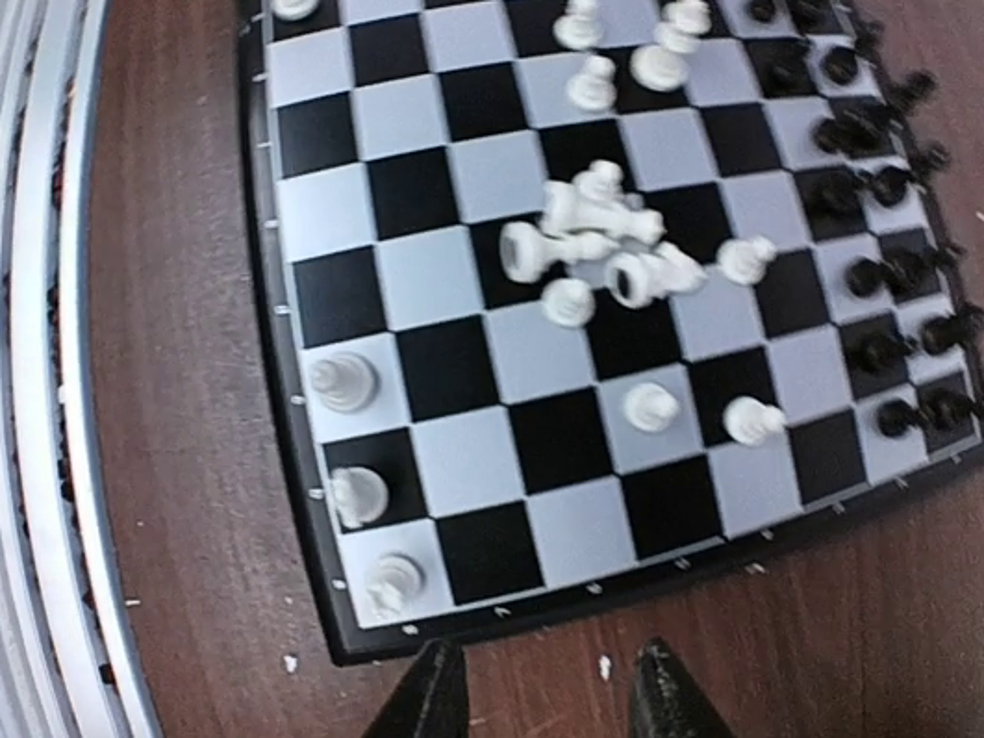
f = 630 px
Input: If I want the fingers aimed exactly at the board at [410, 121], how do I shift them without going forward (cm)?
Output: 4.9 left; 6.9 up
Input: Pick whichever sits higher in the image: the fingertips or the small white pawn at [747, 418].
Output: the small white pawn at [747, 418]
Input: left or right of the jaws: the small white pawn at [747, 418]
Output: right
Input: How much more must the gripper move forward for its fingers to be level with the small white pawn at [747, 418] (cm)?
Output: 11.4
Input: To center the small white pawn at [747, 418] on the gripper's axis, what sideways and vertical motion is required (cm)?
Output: 7.0 right; 2.3 down
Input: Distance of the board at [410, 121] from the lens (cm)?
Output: 21.9
